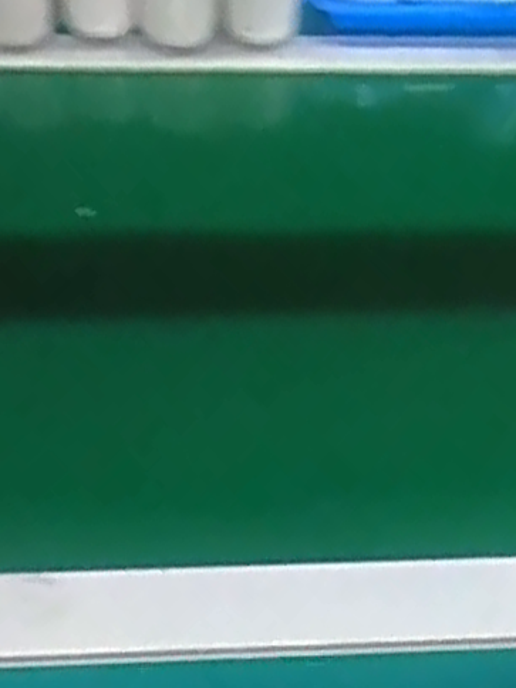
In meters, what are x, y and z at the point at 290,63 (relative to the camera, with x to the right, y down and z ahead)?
(0.026, -0.218, 0.790)

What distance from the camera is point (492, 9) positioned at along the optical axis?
78.2 centimetres

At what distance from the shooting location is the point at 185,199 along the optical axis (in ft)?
2.935

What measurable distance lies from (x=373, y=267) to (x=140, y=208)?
34.8 cm

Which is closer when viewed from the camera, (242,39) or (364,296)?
(364,296)

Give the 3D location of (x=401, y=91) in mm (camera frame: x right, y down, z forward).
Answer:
(118, -207, 830)

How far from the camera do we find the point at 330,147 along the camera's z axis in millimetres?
862

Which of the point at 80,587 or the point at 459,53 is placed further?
the point at 459,53

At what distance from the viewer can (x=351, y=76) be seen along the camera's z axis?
80.7 centimetres

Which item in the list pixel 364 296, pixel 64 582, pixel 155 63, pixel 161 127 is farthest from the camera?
pixel 161 127

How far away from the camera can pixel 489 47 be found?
2.606 ft

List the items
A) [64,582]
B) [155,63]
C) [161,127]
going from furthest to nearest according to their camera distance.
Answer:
1. [161,127]
2. [155,63]
3. [64,582]

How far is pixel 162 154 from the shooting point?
34.03 inches

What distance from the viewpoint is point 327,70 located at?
2.609 feet

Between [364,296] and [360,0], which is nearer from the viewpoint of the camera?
[364,296]

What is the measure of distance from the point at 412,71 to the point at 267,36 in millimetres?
119

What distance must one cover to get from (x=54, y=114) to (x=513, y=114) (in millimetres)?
389

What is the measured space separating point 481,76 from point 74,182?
0.361 metres

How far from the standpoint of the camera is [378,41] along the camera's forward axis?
0.789 metres

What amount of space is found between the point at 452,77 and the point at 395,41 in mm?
58

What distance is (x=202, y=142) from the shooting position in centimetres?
85.3

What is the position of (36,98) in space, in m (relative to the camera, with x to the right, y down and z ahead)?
(-0.175, -0.194, 0.817)
